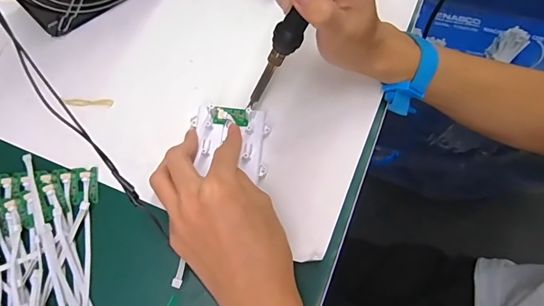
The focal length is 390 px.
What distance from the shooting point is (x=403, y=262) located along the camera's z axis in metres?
0.482

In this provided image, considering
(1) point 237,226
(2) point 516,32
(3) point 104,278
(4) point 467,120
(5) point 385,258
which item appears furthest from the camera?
(2) point 516,32

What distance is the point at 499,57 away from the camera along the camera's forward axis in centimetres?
81.0

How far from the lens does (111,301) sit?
0.311 m

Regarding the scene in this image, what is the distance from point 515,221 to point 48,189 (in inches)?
32.65

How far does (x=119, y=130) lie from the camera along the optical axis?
0.352 m

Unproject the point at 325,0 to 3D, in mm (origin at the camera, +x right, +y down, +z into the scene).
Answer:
(34, -99, 253)

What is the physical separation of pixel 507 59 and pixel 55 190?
86.0 cm

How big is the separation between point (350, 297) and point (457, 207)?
46.3cm

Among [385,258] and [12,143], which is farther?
[385,258]

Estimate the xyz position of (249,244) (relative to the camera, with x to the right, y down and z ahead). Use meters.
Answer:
(-0.015, 0.062, 0.263)

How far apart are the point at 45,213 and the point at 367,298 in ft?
1.128

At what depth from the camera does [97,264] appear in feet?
1.044

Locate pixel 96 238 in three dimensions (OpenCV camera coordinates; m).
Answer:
(-0.146, 0.071, 0.325)

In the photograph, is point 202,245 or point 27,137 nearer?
point 202,245

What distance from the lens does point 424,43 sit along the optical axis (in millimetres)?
340

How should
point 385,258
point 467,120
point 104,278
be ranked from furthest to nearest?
point 385,258 > point 467,120 > point 104,278

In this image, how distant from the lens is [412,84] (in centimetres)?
33.6

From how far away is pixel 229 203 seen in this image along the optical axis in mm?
264

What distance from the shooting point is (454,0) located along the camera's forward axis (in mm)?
884

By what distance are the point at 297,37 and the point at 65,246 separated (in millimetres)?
244

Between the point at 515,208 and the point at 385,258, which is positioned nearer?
the point at 385,258

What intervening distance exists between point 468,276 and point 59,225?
1.481 feet
